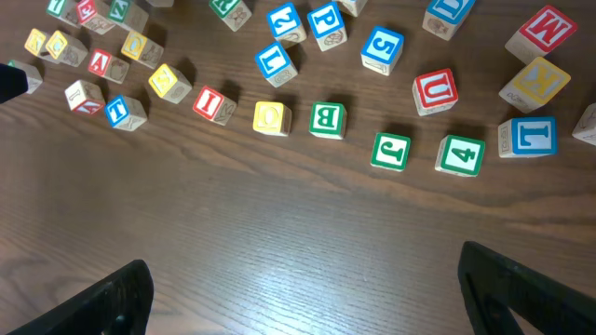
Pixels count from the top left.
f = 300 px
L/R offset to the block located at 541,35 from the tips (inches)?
7.8 inches right
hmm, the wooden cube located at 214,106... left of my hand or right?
left
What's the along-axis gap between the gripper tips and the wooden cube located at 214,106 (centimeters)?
around 24.7 centimeters
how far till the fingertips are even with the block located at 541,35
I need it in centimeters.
around 19.5 centimeters
